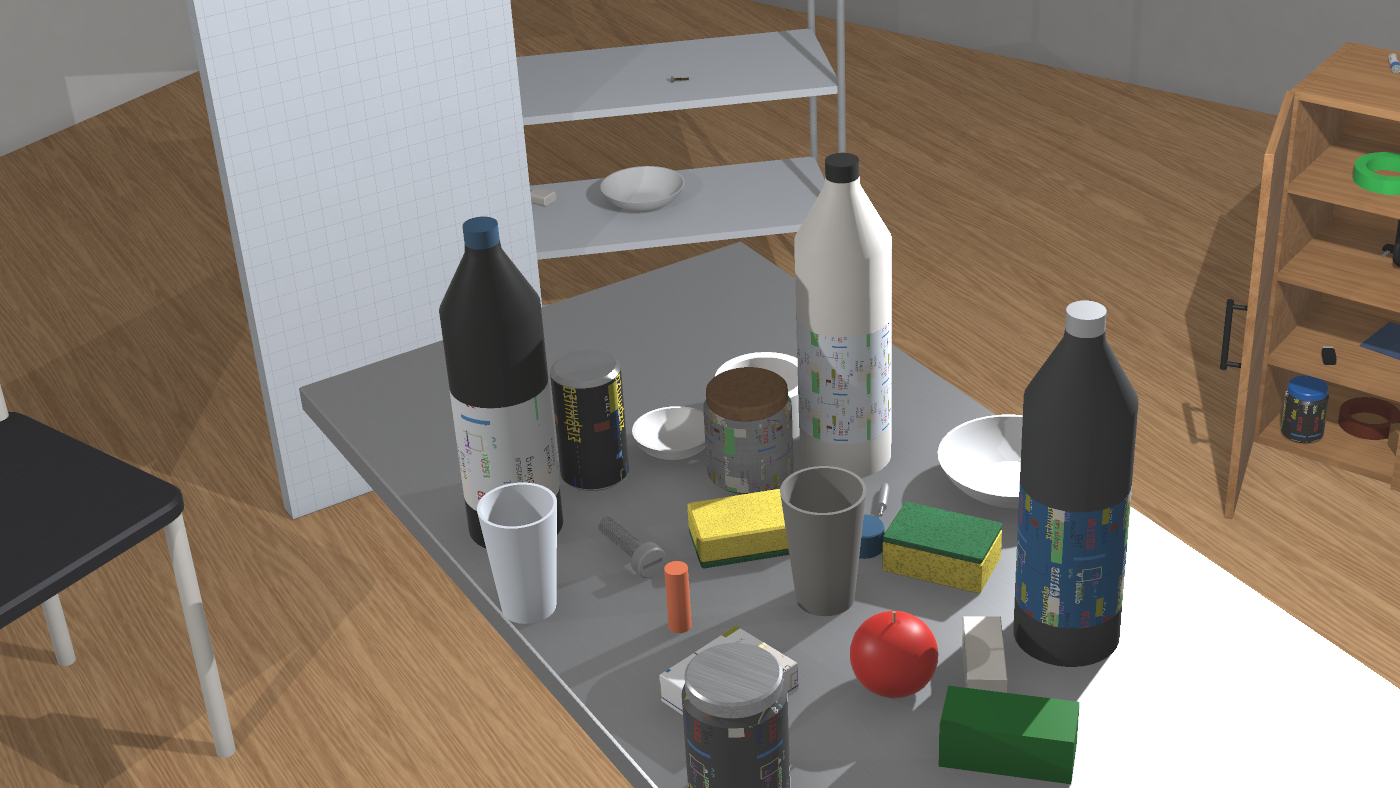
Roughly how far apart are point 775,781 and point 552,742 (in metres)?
1.50

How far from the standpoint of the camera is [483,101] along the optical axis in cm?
327.5

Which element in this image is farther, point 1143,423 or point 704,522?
point 1143,423

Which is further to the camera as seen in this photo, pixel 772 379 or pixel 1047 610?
pixel 772 379

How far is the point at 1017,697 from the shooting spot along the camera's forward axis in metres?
1.52

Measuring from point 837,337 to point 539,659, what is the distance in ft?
1.30

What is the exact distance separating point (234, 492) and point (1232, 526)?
173.9cm

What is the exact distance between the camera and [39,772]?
2.91 meters

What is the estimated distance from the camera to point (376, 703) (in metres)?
3.01

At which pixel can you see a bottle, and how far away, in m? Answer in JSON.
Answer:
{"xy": [1075, 497], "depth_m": 1.527}

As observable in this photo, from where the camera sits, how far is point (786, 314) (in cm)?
213.8

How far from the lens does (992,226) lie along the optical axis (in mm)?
4258

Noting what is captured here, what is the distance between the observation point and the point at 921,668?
1.56m

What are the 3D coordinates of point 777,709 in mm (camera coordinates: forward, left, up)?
(1431, -56, -230)

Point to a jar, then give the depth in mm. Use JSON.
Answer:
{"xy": [736, 719], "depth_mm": 1419}

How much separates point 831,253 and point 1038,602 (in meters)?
0.36

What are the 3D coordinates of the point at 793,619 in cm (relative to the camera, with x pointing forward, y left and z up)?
(168.6, -8.0, -19.3)

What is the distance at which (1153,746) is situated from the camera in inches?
60.21

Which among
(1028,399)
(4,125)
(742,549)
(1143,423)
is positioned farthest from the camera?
(4,125)
